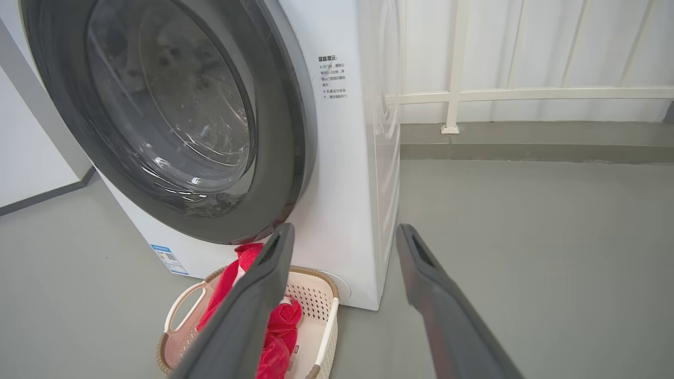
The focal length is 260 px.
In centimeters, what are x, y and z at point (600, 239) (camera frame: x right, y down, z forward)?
(66.5, 12.9, 62.1)

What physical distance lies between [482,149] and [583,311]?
678mm

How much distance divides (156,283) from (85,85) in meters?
0.549

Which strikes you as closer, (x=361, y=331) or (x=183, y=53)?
(x=183, y=53)

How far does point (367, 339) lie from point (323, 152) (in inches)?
15.22

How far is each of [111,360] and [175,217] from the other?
37.7 cm

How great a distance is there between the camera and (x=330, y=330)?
1.267 ft

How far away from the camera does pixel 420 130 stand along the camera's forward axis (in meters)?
1.171

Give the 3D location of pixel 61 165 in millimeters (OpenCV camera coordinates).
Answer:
(-1352, -111, 1224)

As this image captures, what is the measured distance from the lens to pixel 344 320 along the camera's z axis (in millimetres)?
547

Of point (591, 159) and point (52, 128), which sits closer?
point (591, 159)

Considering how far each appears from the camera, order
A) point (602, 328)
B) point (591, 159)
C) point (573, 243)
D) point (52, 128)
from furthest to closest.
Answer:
point (52, 128)
point (591, 159)
point (573, 243)
point (602, 328)

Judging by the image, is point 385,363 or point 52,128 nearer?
point 385,363

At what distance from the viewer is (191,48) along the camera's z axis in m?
0.348

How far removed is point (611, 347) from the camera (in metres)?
0.423

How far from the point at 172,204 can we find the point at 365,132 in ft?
1.252

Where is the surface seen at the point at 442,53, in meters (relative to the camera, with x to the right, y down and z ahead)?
(0.430, -0.541, 1.032)

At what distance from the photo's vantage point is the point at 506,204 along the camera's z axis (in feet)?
2.590

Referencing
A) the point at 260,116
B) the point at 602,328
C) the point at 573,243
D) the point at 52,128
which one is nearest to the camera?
the point at 260,116

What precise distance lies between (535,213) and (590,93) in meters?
0.605

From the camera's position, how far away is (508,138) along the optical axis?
1.036m

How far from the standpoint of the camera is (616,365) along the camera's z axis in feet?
1.309

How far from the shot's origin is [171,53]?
36.8 cm
